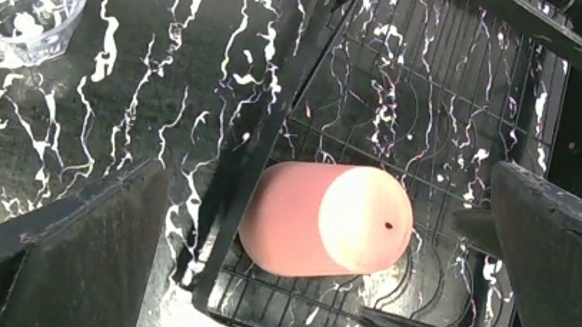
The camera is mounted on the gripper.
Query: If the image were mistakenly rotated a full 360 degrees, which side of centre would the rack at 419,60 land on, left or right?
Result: right
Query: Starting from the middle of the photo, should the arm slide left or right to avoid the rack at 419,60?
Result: left
